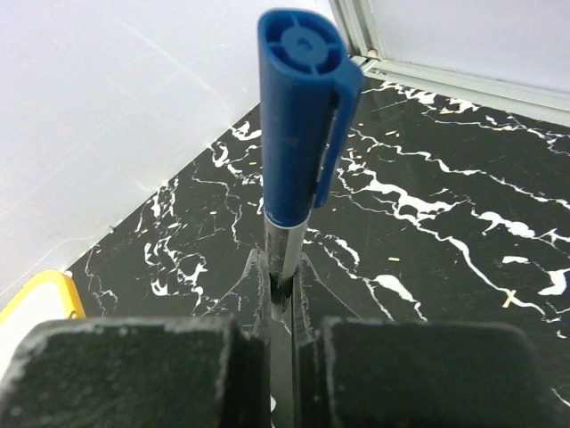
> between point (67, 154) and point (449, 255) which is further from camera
point (67, 154)
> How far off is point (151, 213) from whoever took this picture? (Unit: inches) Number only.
14.7
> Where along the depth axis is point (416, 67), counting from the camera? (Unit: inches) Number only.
13.1
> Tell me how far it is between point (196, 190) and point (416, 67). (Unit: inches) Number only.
9.8
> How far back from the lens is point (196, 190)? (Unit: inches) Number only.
14.3
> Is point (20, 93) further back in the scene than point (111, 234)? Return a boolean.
false
